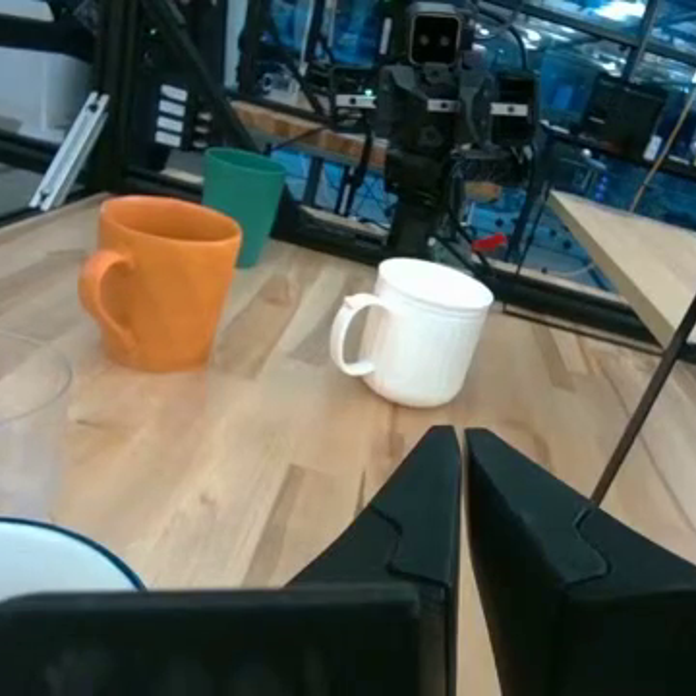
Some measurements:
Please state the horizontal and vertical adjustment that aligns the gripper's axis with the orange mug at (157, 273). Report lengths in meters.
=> 0.166 m to the left, then 0.038 m down
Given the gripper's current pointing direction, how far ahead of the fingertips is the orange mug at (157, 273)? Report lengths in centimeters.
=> approx. 27.2 cm
